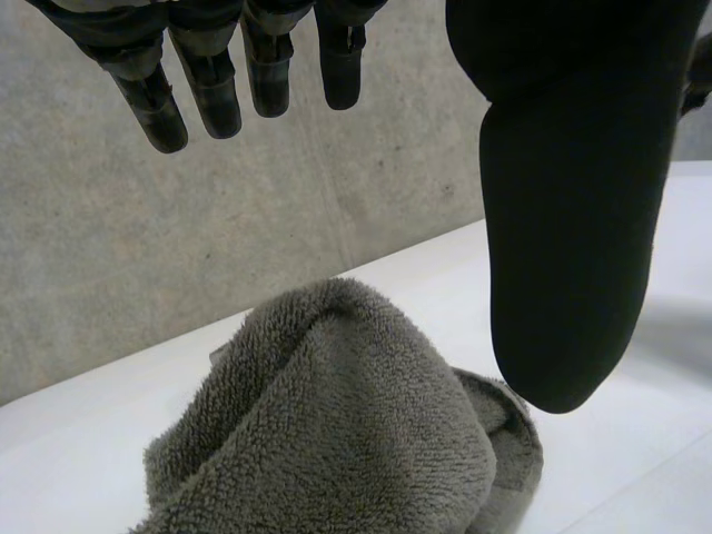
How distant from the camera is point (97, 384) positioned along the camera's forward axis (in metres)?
0.58

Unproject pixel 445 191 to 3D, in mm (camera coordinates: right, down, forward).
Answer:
(157, -140, 775)

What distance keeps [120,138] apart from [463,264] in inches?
19.95

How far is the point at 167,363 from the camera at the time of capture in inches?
23.26

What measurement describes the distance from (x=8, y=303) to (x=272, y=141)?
0.42 m

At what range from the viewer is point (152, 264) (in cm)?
62.6

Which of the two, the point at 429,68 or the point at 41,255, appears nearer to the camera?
the point at 41,255

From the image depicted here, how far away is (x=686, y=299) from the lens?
0.41 metres

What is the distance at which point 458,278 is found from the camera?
600mm

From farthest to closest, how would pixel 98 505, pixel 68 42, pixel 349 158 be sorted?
pixel 349 158 → pixel 68 42 → pixel 98 505

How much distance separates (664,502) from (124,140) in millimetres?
667

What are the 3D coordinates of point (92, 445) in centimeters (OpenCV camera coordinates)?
(-28.7, 19.0, 47.0)

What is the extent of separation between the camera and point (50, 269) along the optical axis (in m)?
0.58

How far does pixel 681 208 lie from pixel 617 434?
47.2cm

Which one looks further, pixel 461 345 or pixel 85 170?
pixel 85 170

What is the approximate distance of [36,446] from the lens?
0.49 metres

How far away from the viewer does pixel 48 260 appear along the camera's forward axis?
57.8 centimetres

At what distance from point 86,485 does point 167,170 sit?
0.40 m

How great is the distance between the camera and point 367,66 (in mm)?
680

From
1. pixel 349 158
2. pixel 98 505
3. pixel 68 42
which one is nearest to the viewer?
pixel 98 505

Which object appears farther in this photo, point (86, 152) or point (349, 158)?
point (349, 158)

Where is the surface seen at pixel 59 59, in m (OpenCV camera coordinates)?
(-0.371, -0.264, 0.540)

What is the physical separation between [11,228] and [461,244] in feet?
2.09
